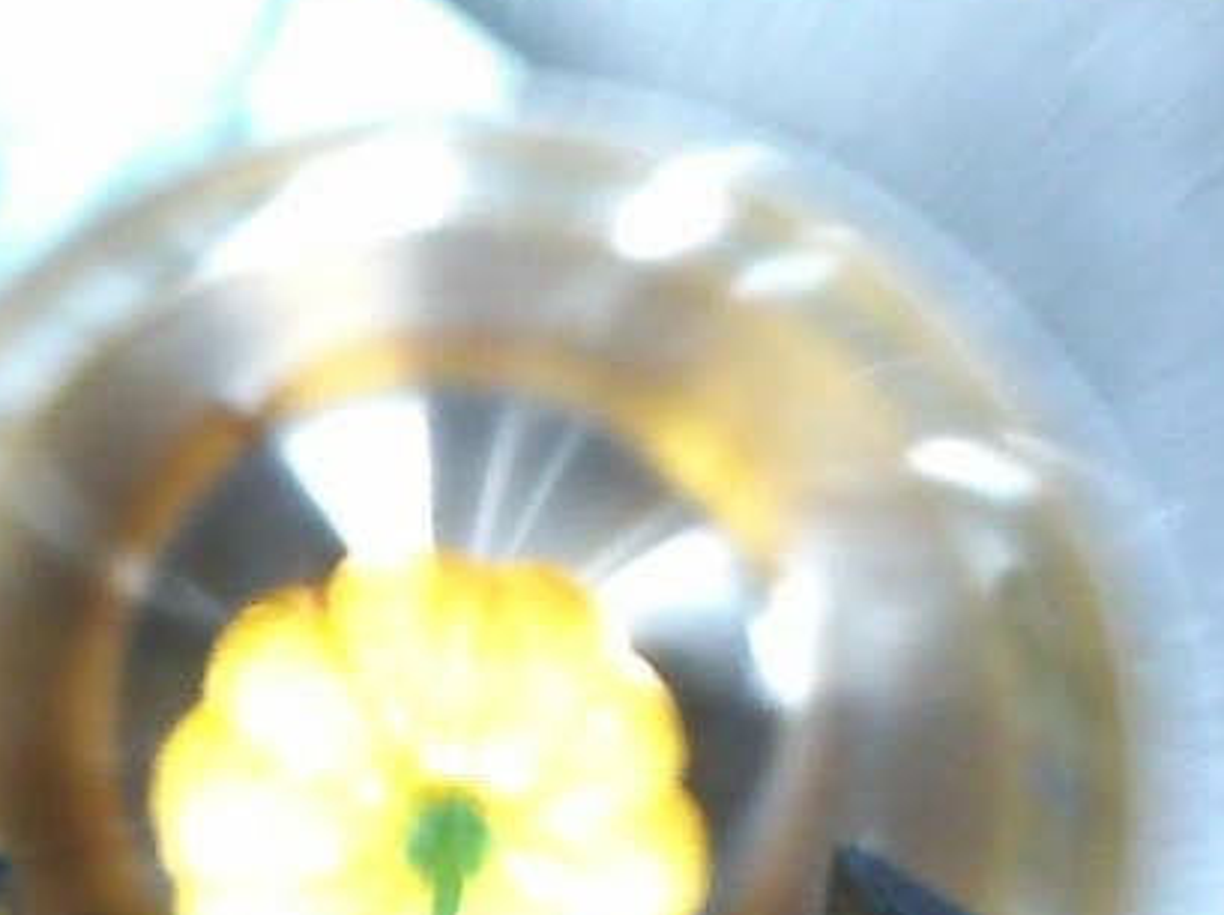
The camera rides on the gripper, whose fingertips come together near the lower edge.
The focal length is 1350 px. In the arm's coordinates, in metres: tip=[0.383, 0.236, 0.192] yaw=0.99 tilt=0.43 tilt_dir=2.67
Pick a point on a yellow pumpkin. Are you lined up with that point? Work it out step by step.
Yellow pumpkin: pixel (426, 874)
Spot straight below the gripper: (442, 817)
Offset right in the picture ≈ -0.002 m
Offset up in the picture ≈ -0.008 m
Picture right, in the arm's axes = (cos(yaw), sin(yaw)) = (cos(0.99), sin(0.99)) = (0.549, 0.836)
Picture up, in the arm's axes = (-sin(yaw), cos(yaw)) = (-0.836, 0.549)
Move = offset right · picture right + offset up · picture up = -0.002 · (0.549, 0.836) + (-0.008) · (-0.836, 0.549) = (0.006, -0.006) m
New position = tip + move = (0.383, 0.236) + (0.006, -0.006) = (0.389, 0.230) m
Distance to move = √(0.006² + (-0.006)²) = 0.008 m
Lined up (within 0.02 m)? 0.008 < 0.02, so yes
